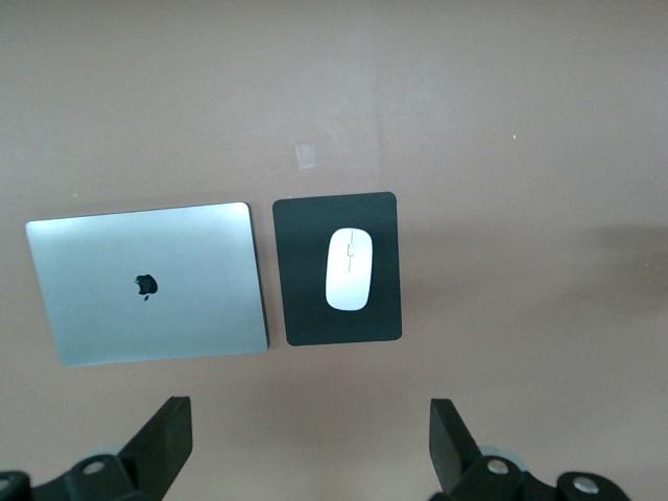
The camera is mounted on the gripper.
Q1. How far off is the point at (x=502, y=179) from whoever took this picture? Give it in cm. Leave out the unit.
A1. 52

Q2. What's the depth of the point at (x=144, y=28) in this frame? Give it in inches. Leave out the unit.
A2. 19

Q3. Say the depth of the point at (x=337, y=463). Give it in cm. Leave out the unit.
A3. 62

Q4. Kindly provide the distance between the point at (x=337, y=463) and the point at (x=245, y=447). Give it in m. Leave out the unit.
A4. 0.14

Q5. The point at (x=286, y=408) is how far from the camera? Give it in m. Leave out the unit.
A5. 0.60

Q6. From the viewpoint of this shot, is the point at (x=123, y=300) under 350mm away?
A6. No

